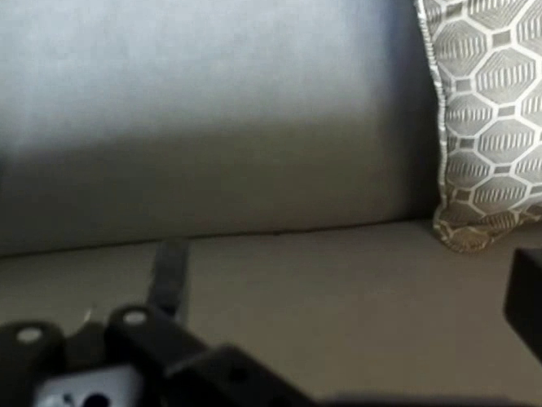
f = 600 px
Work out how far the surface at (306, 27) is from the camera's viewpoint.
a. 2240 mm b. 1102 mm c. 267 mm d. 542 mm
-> d
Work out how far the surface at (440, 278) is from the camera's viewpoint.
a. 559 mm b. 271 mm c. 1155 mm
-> a
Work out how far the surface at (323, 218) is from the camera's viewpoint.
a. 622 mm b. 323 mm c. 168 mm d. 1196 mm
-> a
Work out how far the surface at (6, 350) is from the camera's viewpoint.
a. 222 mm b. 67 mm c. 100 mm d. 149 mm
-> c
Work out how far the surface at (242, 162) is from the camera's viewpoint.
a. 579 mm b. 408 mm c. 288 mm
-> a
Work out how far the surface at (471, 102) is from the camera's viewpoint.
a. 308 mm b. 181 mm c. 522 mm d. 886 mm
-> c
